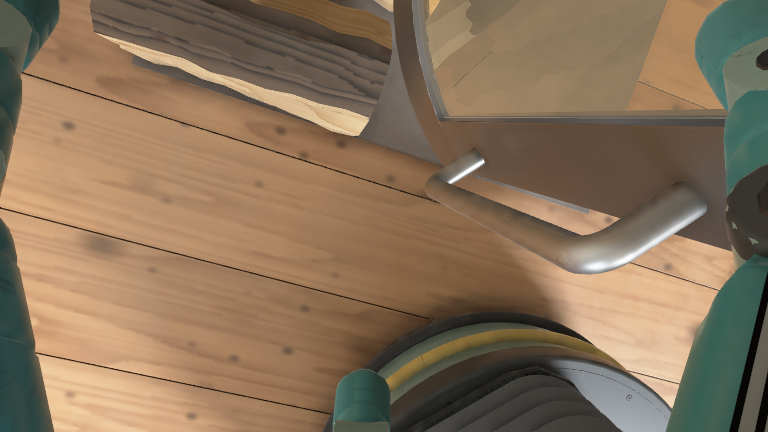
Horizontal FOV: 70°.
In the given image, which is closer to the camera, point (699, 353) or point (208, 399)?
point (699, 353)

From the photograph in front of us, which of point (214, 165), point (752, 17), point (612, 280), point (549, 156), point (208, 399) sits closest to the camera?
point (752, 17)

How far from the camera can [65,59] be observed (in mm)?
758

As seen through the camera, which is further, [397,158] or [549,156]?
[397,158]

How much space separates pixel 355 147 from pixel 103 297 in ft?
1.434

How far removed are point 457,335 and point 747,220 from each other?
30.02 inches

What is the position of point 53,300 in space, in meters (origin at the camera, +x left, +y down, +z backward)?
(0.484, 0.124, -0.809)

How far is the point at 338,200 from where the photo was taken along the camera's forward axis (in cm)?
86.1

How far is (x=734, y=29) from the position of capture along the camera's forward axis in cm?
10.0

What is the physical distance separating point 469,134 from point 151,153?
0.572 m

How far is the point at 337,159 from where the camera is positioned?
84.9cm

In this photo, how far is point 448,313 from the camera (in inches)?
36.53

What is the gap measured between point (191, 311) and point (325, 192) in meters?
0.275

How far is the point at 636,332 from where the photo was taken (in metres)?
1.002

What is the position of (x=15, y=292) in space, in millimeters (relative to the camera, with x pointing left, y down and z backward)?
(42, 9, -63)

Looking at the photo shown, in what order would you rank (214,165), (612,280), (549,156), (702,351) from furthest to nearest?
(612,280) > (214,165) > (549,156) > (702,351)

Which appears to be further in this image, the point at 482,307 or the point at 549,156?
the point at 482,307

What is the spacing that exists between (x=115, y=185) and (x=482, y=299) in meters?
0.600

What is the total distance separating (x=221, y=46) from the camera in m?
0.604

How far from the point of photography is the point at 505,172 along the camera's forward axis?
0.361m

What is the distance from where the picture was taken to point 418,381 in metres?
0.732

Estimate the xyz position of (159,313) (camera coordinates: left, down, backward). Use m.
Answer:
(0.341, 0.148, -0.841)

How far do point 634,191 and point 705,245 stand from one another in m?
0.911
